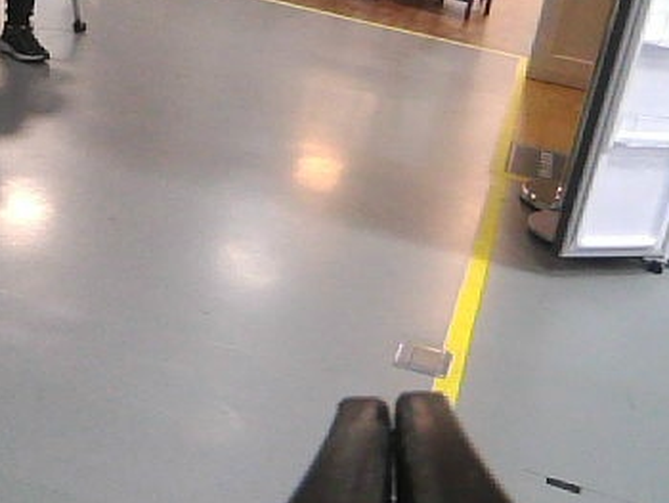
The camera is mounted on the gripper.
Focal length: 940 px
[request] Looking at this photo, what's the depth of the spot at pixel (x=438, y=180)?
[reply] The spot at pixel (x=438, y=180) sits about 319.5 centimetres away.
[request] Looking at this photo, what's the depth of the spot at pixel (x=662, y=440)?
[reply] The spot at pixel (x=662, y=440) sits about 190.8 centimetres away.
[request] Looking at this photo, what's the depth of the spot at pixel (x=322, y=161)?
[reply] The spot at pixel (x=322, y=161) sits about 319.5 centimetres away.
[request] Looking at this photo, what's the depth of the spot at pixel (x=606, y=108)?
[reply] The spot at pixel (x=606, y=108) sits about 242.1 centimetres away.
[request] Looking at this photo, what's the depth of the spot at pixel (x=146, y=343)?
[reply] The spot at pixel (x=146, y=343) sits about 194.7 centimetres away.
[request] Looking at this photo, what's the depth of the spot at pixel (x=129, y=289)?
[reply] The spot at pixel (x=129, y=289) sits about 214.9 centimetres away.
